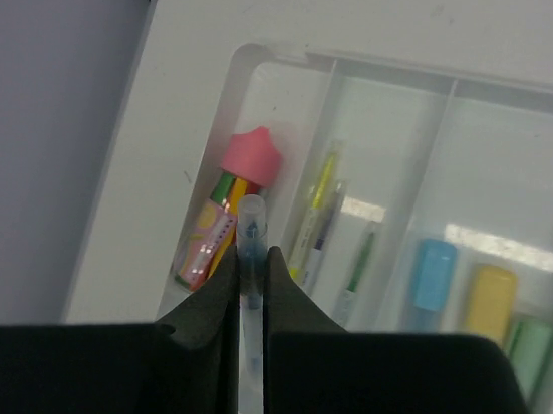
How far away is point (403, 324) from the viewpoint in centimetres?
27.1

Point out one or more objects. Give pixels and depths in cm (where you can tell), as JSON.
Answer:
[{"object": "white tray", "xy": [250, 60], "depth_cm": 31.6}, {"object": "pink-capped tube", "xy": [250, 156], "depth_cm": 28.1}, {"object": "thin clear pen", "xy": [251, 228]}]

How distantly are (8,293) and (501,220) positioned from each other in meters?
0.426

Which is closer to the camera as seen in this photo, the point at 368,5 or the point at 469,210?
the point at 469,210

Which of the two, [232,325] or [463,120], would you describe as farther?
[463,120]

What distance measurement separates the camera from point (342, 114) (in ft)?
0.984

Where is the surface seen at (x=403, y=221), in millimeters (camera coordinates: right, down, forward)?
(91, 10, 279)

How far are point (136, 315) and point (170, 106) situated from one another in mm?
195

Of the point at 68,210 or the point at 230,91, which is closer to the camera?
the point at 230,91

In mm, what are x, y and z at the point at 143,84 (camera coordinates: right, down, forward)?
(-128, -117, 373)

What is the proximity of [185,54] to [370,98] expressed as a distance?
17.7cm

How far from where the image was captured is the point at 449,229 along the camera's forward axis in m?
0.268

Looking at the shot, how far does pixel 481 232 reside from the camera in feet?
0.855

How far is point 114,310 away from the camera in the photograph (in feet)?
1.208

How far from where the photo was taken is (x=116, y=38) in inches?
15.40

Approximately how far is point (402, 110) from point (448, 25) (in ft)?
0.221

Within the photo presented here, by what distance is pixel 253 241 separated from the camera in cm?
13.4

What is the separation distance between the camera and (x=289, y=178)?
0.312 meters
